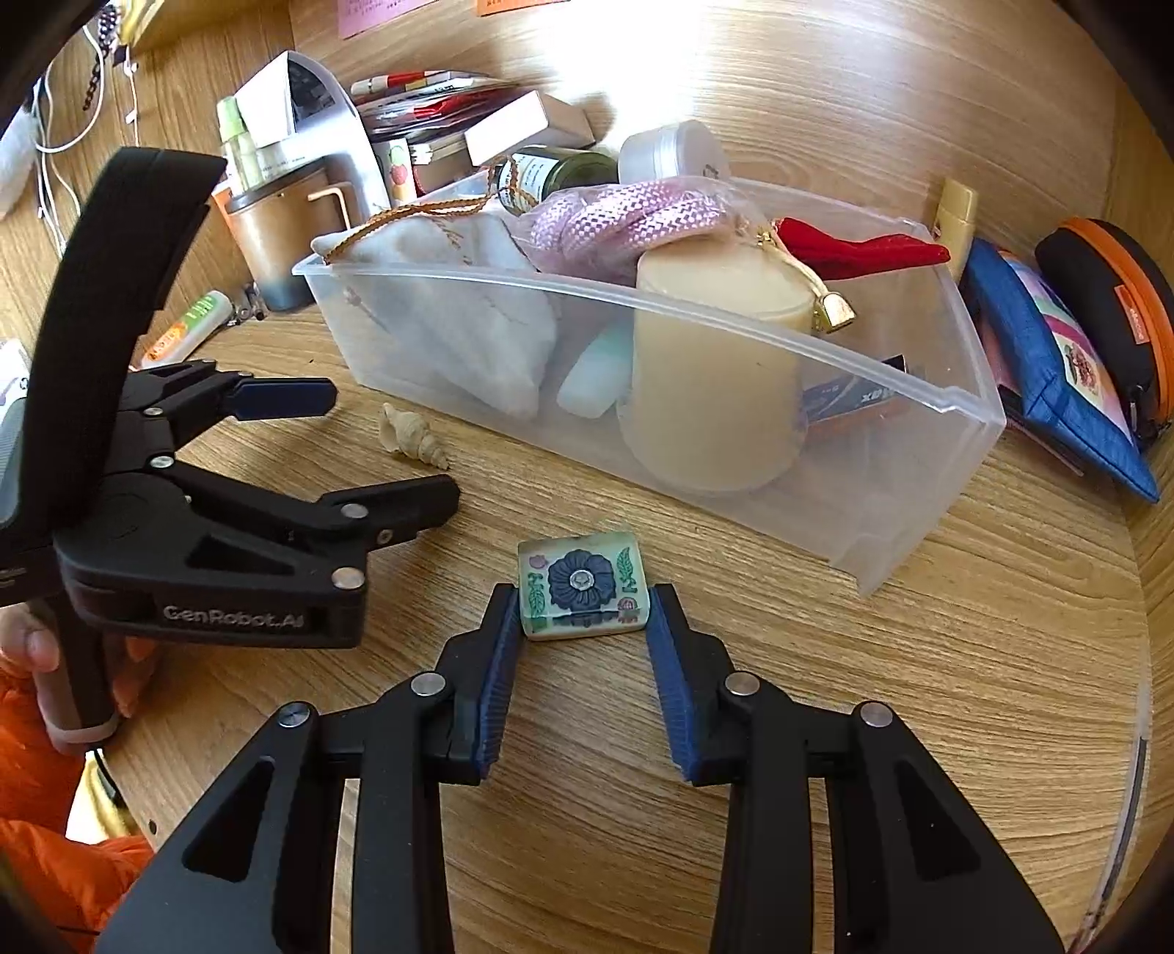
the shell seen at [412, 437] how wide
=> 1.8 cm wide.
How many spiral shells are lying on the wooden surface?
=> One shell
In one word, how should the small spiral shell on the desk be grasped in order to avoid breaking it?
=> Gently
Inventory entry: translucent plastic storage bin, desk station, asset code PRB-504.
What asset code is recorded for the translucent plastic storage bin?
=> The recorded asset code is PRB-504.
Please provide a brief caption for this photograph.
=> Gripper jaws at a floral tile
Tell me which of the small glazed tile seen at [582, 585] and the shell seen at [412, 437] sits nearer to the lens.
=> Pretty sure it's the small glazed tile.
